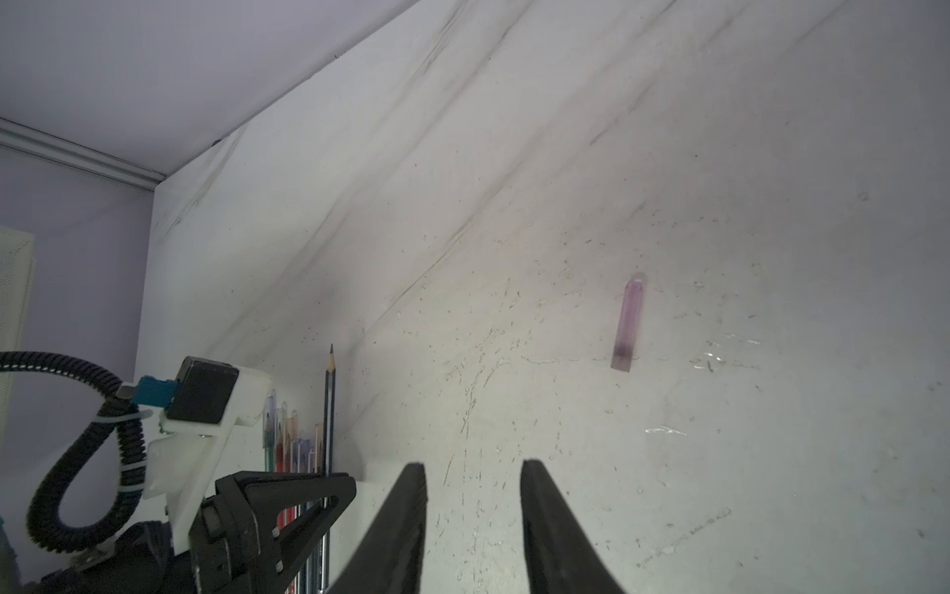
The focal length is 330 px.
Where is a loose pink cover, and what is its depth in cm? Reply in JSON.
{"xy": [628, 324], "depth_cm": 19.1}
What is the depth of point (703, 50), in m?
0.19
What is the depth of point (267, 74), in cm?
43.0
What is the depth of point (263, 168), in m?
0.42
